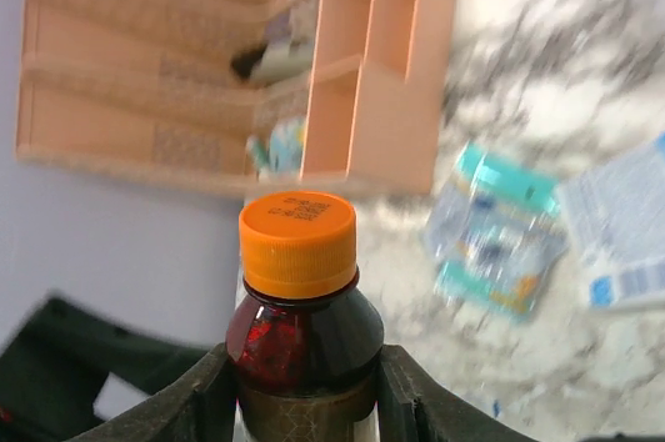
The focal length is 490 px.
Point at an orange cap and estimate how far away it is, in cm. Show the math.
Pixel: (296, 234)
Endpoints: (240, 245), (355, 245)
Apparent size = 355 - 240 = 115 px
Real size ≈ 2.7 cm
Distance = focal length * real size / apparent size = 490 * 2.7 / 115 = 11.5 cm
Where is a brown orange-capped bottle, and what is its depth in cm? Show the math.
Pixel: (305, 335)
Endpoints: (231, 358), (376, 358)
Apparent size = 376 - 231 = 145 px
Real size ≈ 3.8 cm
Distance = focal length * real size / apparent size = 490 * 3.8 / 145 = 12.8 cm
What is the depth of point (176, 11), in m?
0.558
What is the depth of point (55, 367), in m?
0.236
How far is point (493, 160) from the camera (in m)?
0.333
